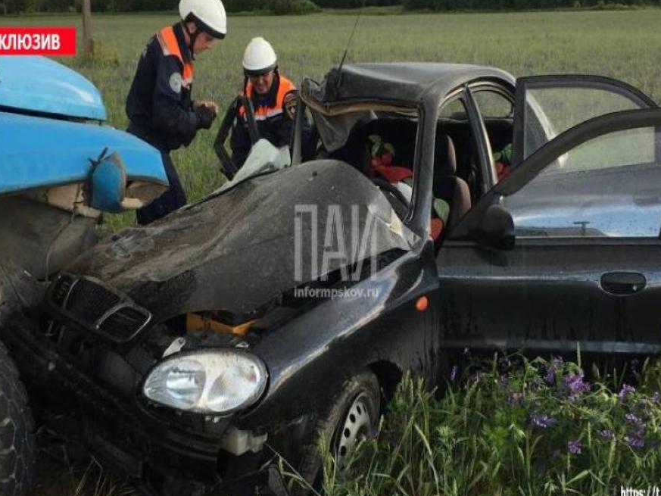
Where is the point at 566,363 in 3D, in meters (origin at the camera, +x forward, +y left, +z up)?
(2.90, -0.91, -0.44)

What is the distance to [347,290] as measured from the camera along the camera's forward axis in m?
2.51

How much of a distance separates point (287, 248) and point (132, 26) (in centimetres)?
4302

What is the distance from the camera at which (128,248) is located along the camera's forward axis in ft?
9.42

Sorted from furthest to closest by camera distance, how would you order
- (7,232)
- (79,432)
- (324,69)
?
(324,69) → (7,232) → (79,432)

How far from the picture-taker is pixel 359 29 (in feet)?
125

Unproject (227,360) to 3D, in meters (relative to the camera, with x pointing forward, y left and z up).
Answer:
(2.15, 0.29, -0.32)

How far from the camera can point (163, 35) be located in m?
4.71

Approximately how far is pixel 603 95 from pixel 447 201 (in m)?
1.07

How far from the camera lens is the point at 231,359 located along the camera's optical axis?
215 cm

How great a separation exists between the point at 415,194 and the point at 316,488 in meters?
1.23

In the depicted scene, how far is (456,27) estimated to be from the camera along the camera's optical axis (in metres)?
39.5

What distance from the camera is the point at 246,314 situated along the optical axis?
2495 mm

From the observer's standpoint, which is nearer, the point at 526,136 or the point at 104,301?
the point at 104,301

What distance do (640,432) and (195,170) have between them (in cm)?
516

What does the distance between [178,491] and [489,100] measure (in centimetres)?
261

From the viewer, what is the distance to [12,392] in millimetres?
2235

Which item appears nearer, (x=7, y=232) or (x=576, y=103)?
(x=7, y=232)

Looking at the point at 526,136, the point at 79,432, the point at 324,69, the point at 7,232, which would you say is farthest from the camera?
the point at 324,69

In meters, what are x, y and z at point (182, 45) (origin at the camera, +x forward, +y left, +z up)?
(4.80, 0.95, 1.29)

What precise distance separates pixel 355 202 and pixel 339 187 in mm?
103

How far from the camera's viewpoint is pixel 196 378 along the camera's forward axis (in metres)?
2.14

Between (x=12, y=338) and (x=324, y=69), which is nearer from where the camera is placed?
(x=12, y=338)
